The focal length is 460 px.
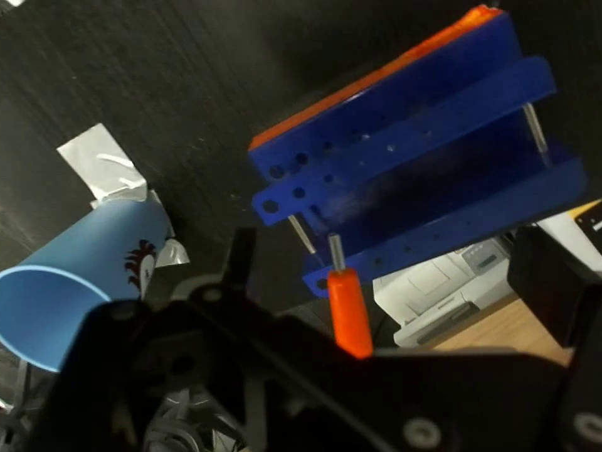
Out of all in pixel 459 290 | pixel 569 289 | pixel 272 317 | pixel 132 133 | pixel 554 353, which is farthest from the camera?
pixel 459 290

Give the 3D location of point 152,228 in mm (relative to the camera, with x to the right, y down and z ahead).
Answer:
(-127, 2, 398)

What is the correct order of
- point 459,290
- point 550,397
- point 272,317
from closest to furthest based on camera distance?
point 550,397
point 272,317
point 459,290

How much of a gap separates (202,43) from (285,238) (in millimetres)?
177

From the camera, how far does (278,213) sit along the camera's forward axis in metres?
0.324

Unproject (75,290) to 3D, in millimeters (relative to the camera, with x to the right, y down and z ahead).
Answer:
(-174, 50, 360)

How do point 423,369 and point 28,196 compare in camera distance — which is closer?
point 423,369

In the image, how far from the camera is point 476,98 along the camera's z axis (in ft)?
0.865

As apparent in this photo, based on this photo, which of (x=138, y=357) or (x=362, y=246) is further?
(x=362, y=246)

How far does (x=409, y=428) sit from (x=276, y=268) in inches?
14.83

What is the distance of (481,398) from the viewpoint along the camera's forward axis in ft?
0.268

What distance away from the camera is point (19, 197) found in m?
0.424

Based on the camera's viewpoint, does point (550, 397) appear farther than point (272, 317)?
No

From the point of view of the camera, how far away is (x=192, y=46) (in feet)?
1.191

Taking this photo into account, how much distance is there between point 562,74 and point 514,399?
0.314 m

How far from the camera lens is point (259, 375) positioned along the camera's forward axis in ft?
0.306

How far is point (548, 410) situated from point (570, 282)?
0.067 m

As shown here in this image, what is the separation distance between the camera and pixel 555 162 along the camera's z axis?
0.269 metres

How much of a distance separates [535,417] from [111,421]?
6.9 centimetres

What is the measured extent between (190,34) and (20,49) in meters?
0.132

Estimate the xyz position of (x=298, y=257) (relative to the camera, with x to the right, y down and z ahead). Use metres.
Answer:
(-0.003, 0.030, 0.429)

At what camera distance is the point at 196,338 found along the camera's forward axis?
0.364 ft

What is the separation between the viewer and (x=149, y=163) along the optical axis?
404 millimetres
